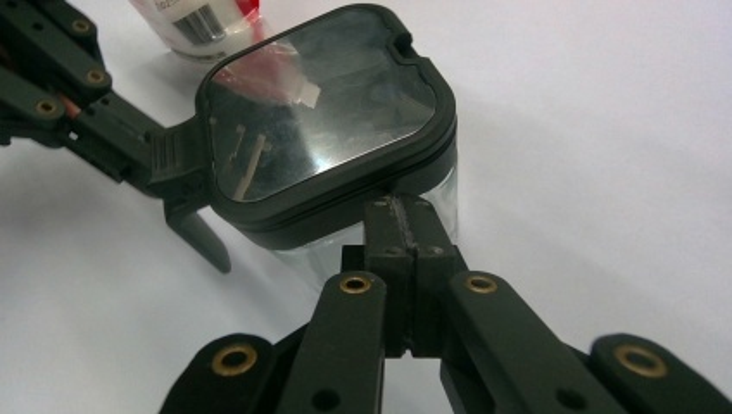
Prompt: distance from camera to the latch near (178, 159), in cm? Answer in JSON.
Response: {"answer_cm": 13.6}

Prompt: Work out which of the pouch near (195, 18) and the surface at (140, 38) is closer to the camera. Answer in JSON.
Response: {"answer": "pouch near (195, 18)"}

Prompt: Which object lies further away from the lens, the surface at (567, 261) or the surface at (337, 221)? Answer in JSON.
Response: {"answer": "surface at (567, 261)"}

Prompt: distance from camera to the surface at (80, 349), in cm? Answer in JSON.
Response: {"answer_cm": 19.1}

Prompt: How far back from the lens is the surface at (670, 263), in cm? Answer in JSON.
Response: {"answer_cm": 14.8}

